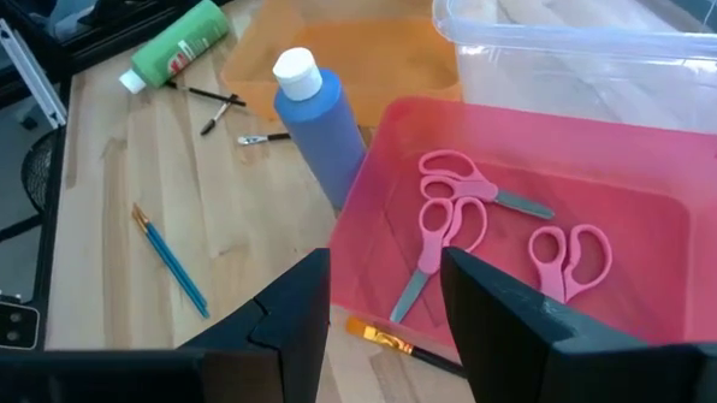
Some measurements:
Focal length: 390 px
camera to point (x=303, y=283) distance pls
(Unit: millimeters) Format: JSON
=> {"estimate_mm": 82}
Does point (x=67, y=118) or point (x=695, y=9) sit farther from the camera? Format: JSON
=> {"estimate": "point (x=67, y=118)"}
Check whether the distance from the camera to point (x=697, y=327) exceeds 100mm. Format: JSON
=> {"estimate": true}
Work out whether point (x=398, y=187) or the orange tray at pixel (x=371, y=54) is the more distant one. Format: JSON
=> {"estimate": "orange tray at pixel (x=371, y=54)"}
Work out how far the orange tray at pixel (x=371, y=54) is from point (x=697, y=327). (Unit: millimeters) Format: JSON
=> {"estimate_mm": 399}
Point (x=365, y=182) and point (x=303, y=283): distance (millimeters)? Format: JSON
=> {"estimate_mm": 239}
